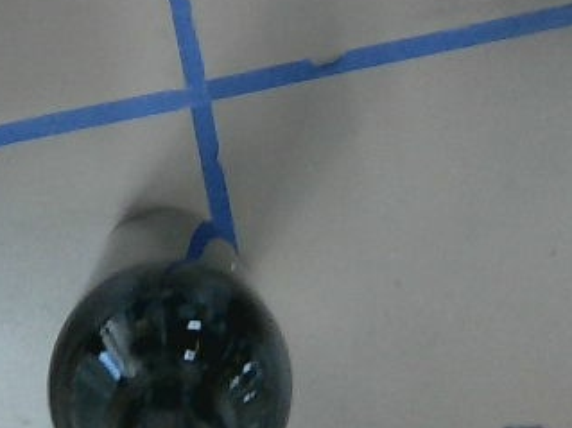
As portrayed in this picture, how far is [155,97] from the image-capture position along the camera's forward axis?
37.9 cm

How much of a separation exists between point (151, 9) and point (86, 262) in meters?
0.123

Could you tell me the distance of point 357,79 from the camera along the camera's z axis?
391mm

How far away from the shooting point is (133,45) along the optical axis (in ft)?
1.225

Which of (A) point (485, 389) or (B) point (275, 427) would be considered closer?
(B) point (275, 427)

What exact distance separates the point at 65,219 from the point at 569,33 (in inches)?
9.95

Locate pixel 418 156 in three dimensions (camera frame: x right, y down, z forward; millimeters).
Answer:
(62, -28, 402)

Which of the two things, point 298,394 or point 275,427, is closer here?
point 275,427

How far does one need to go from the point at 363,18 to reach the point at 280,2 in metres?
0.039

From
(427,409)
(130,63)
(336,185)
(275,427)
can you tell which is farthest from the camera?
(427,409)

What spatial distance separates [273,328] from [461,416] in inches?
8.09

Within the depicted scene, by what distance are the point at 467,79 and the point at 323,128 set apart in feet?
0.234

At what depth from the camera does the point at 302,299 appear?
40.6 cm

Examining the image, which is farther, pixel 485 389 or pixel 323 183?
pixel 485 389

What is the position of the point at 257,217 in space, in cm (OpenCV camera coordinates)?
(-1.4, 0.2, 39.6)

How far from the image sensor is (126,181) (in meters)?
0.384

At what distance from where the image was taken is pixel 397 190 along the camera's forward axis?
40.3 centimetres

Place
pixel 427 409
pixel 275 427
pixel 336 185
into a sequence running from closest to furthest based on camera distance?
pixel 275 427 < pixel 336 185 < pixel 427 409

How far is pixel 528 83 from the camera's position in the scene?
403 millimetres

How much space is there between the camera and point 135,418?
0.676ft

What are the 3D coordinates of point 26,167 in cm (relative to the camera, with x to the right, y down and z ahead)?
(-12.1, -2.1, 37.6)

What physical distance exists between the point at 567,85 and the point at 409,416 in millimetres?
177

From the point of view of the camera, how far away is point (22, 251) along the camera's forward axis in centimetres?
38.3
